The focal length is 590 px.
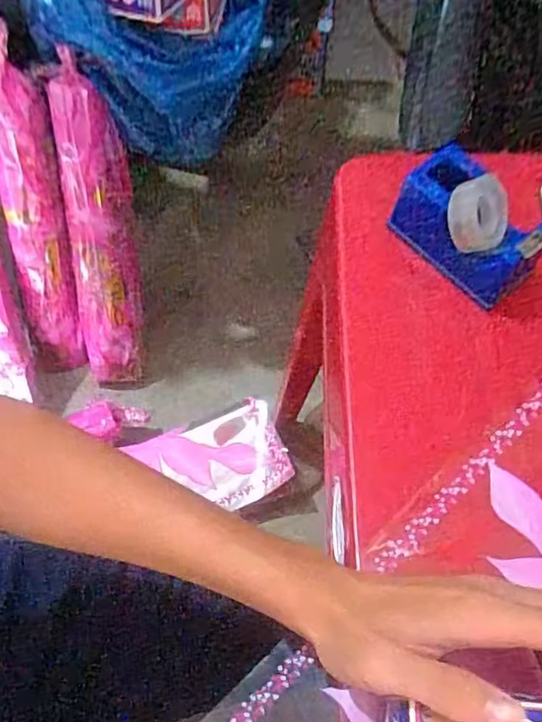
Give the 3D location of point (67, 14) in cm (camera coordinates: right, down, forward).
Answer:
(-21.4, -32.5, 73.0)

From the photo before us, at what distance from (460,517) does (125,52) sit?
646mm

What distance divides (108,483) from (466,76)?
947 millimetres

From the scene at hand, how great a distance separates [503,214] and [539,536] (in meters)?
0.22

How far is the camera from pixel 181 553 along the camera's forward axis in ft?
1.00

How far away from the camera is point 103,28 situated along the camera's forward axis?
74.6cm

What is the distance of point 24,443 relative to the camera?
0.32 meters

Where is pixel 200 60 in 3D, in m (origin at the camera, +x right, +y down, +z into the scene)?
(-0.086, -0.309, 0.799)

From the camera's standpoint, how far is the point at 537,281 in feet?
1.56

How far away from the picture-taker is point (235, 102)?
83.8 cm

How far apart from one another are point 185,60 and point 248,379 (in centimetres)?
41.9

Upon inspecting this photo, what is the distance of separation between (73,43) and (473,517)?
67.2cm

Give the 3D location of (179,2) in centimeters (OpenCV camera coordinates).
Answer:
(-10.2, -34.5, 75.9)

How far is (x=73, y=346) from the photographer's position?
95.8 cm

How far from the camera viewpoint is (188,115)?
2.765 feet

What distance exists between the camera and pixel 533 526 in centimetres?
36.5

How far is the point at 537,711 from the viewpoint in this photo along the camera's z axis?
9.32 inches
